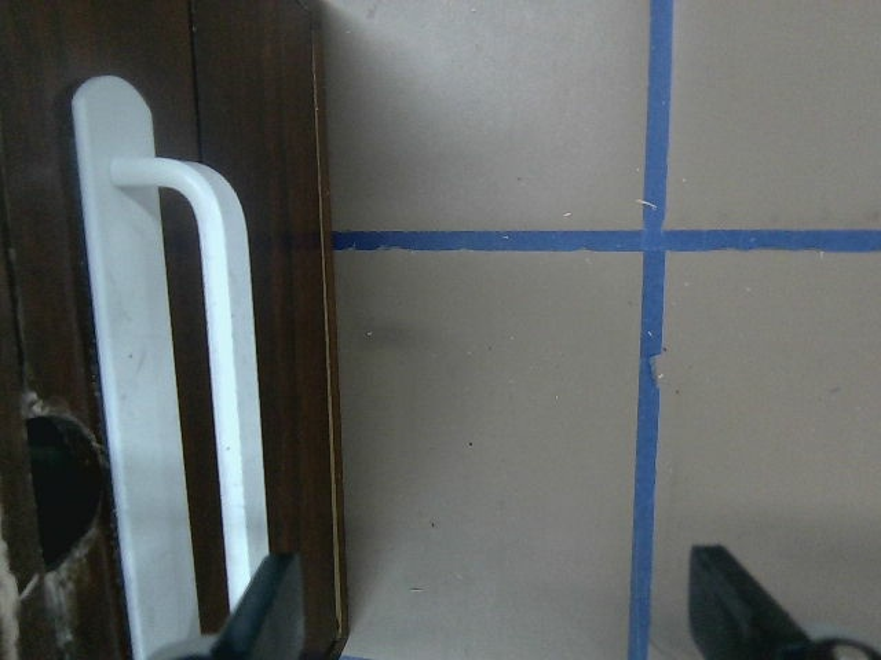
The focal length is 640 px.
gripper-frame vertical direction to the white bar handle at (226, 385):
Up.
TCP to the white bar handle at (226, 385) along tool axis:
1.3 centimeters.
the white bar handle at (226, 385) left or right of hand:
Left.
